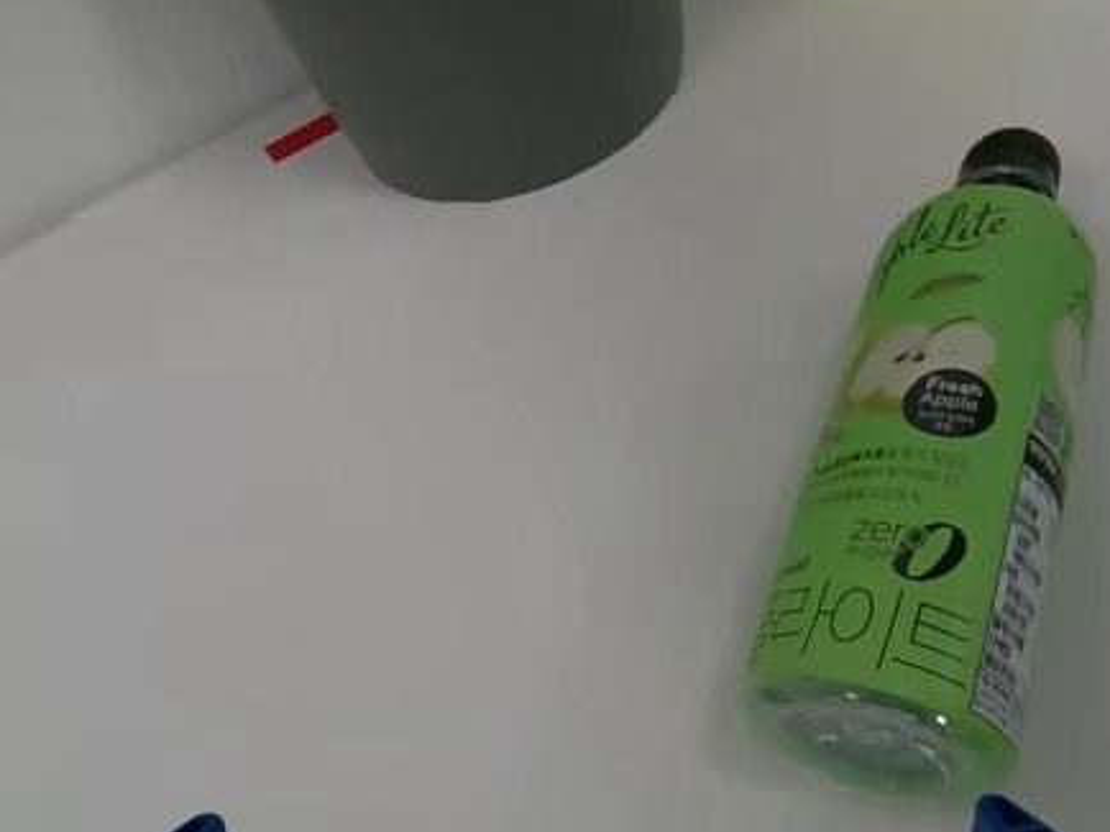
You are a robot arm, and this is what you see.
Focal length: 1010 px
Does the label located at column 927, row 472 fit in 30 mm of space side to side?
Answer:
nope
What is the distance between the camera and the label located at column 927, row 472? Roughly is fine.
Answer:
roughly 0.23 m
